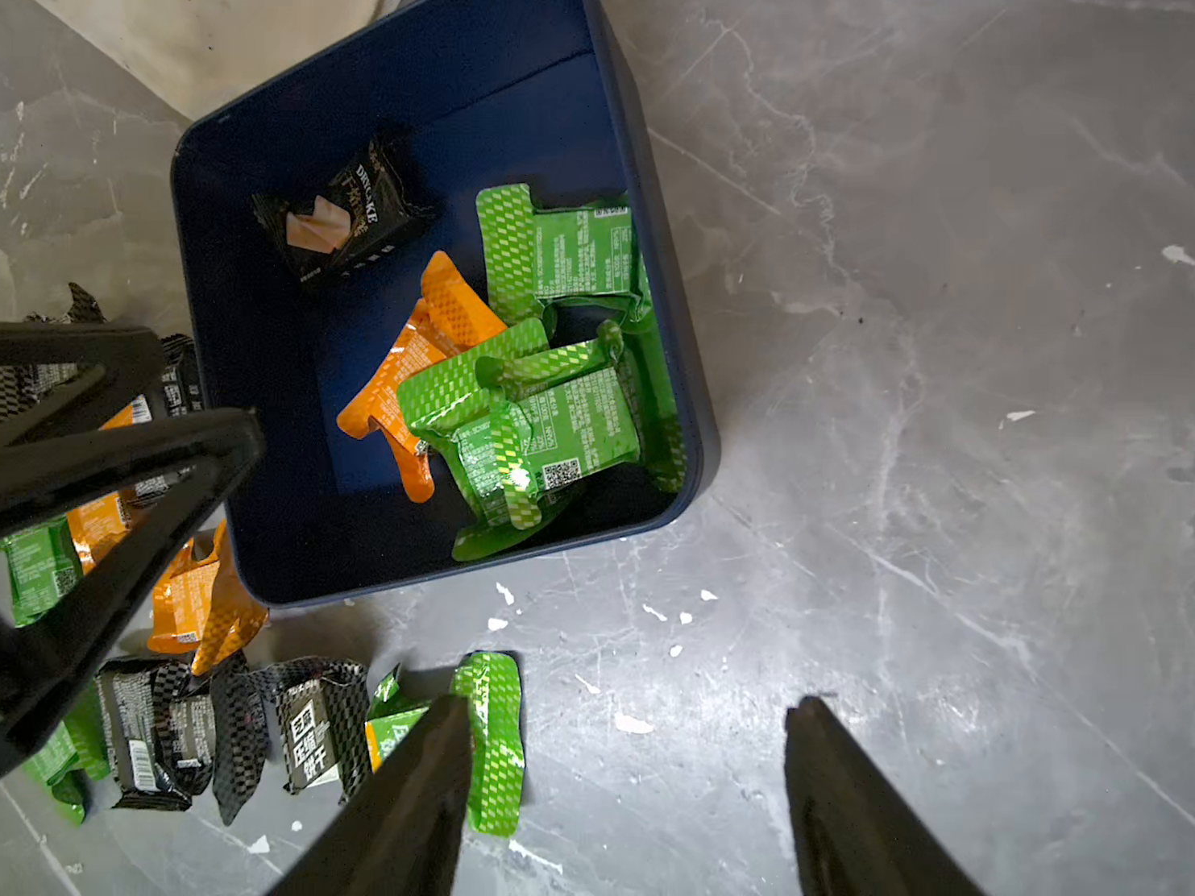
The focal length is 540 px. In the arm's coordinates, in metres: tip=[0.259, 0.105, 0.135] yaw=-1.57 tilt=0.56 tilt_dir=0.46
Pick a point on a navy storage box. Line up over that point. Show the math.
Navy storage box: pixel (491, 68)
Spot straight below the gripper: (702, 560)
Gap right in the image ≈ -0.087 m
Gap up in the image ≈ 0.194 m
Image right, in the arm's axes = (cos(yaw), sin(yaw)) = (cos(-1.57), sin(-1.57)) = (0.001, -1.000)
Image up, in the arm's axes = (-sin(yaw), cos(yaw)) = (1.000, 0.001)
Move = gap right × image right + gap up × image up = -0.087 × (0.001, -1.000) + 0.194 × (1.000, 0.001) = (0.194, 0.087) m
New position = tip + move = (0.259, 0.105) + (0.194, 0.087) = (0.453, 0.192) m
Distance to move = √(0.194² + 0.087²) = 0.213 m
Lined up already (within 0.02 m)? 0.213 ≥ 0.02, so no
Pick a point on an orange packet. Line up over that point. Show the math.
Orange packet: pixel (449, 323)
Spot straight below the gripper: (702, 560)
Gap right in the image ≈ -0.108 m
Gap up in the image ≈ 0.092 m
Image right, in the arm's axes = (cos(yaw), sin(yaw)) = (cos(-1.57), sin(-1.57)) = (0.001, -1.000)
Image up, in the arm's axes = (-sin(yaw), cos(yaw)) = (1.000, 0.001)
Move = gap right × image right + gap up × image up = -0.108 × (0.001, -1.000) + 0.092 × (1.000, 0.001) = (0.092, 0.108) m
New position = tip + move = (0.259, 0.105) + (0.092, 0.108) = (0.351, 0.213) m
Distance to move = √(0.092² + 0.108²) = 0.142 m
Lined up already (within 0.02 m)? 0.142 ≥ 0.02, so no
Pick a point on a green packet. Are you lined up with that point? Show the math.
Green packet: pixel (486, 679)
Spot straight below the gripper: (702, 560)
Gap right in the image ≈ -0.096 m
Gap up in the image ≈ -0.055 m
Image right, in the arm's axes = (cos(yaw), sin(yaw)) = (cos(-1.57), sin(-1.57)) = (0.001, -1.000)
Image up, in the arm's axes = (-sin(yaw), cos(yaw)) = (1.000, 0.001)
Move = gap right × image right + gap up × image up = -0.096 × (0.001, -1.000) + (-0.055) × (1.000, 0.001) = (-0.055, 0.096) m
New position = tip + move = (0.259, 0.105) + (-0.055, 0.096) = (0.204, 0.201) m
Distance to move = √((-0.055)² + 0.096²) = 0.111 m
Lined up (within 0.02 m)? 0.111 ≥ 0.02, so no
